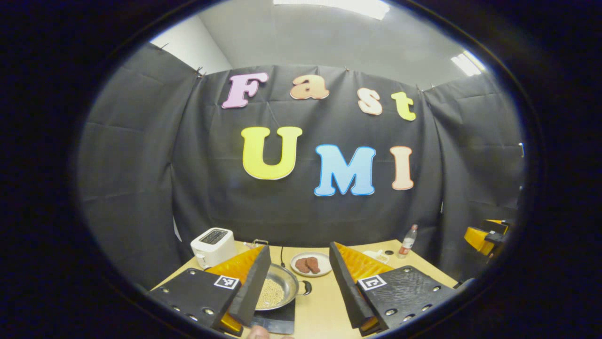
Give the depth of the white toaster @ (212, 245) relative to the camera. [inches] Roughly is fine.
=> 18 inches
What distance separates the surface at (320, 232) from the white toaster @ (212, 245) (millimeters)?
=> 643 millimeters
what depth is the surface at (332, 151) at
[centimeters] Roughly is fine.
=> 86 centimeters
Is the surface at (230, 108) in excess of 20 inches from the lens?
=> yes
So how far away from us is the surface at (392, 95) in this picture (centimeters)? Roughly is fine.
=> 86 centimeters
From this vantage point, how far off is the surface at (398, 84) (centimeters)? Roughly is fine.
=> 85 centimeters
